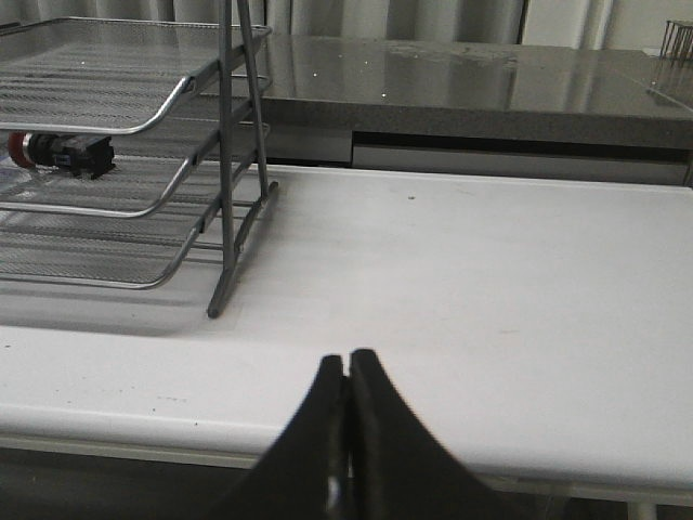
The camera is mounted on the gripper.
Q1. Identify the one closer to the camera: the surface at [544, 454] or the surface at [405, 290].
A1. the surface at [544, 454]

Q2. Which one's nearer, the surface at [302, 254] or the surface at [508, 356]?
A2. the surface at [508, 356]

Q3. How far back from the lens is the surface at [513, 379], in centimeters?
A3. 39.2cm

